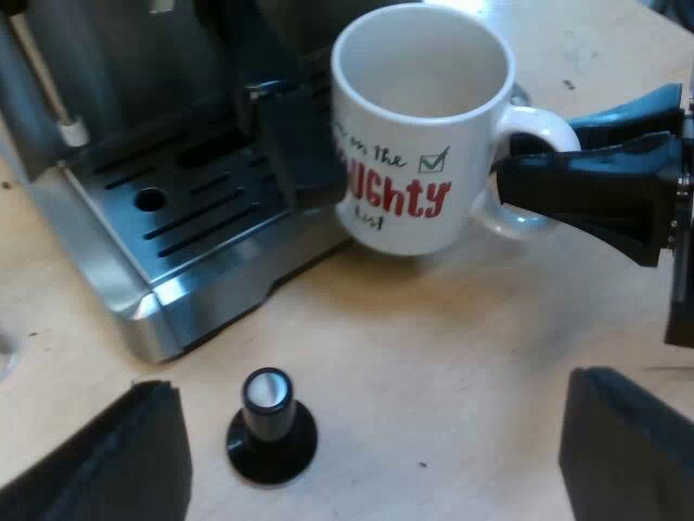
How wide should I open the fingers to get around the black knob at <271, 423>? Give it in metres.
0.047 metres
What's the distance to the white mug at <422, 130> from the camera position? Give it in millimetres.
277 millimetres
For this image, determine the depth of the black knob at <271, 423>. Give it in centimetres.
31.3 centimetres
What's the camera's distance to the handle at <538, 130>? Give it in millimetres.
287 millimetres
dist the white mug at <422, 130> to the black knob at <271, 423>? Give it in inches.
6.0 inches
